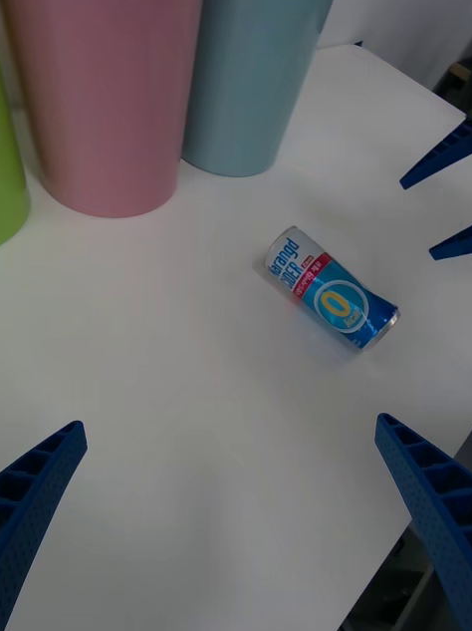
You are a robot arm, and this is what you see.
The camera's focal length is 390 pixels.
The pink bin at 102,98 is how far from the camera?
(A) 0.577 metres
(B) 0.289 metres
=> B
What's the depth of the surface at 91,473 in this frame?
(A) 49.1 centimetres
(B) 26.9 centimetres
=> B
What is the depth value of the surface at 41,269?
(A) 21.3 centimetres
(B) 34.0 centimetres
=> B
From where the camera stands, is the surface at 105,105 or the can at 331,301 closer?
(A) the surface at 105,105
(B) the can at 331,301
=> A
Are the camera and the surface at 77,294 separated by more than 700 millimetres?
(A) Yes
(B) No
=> B
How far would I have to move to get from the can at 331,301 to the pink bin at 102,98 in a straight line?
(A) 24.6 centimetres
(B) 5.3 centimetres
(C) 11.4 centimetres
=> A
